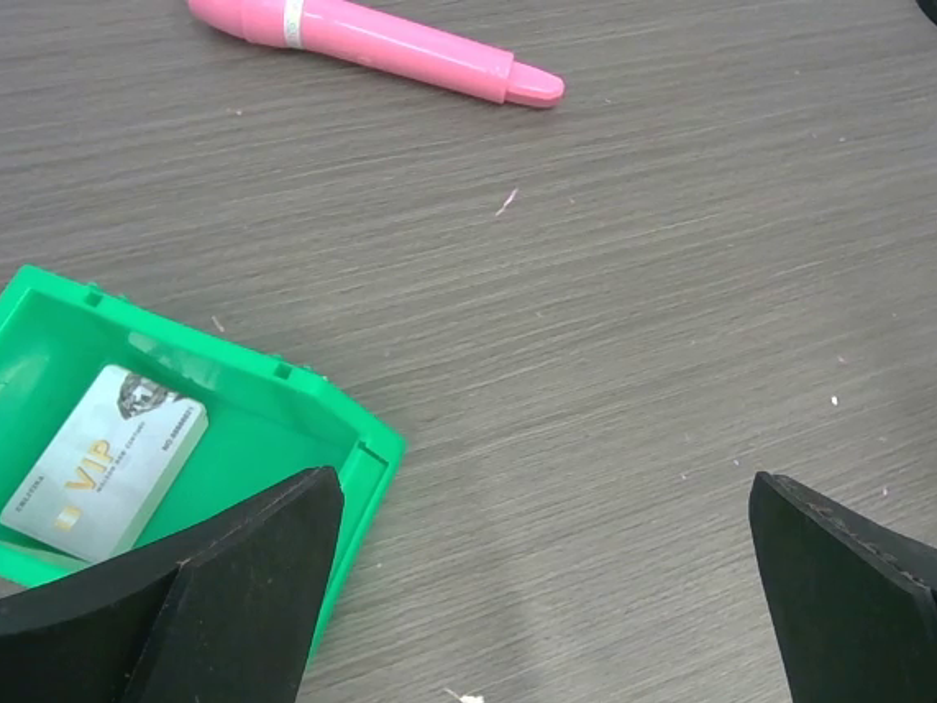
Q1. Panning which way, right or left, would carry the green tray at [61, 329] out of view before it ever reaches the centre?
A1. right

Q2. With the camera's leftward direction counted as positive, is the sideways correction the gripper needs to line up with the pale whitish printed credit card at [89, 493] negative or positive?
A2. positive

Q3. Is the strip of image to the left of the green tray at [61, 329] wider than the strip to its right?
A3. no

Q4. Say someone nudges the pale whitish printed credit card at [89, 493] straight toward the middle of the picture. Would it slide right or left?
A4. right

